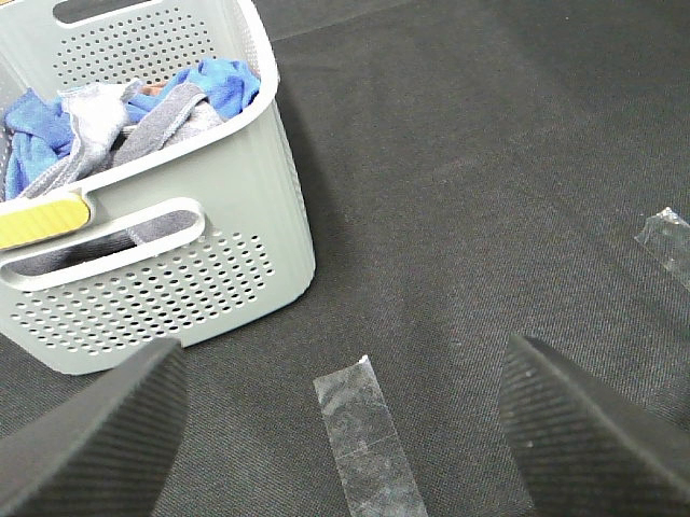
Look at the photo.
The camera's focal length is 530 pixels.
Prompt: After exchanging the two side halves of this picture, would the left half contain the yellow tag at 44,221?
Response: No

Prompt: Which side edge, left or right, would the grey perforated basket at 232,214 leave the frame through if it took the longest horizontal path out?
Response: Right

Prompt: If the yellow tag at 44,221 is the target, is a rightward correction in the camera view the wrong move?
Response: Yes

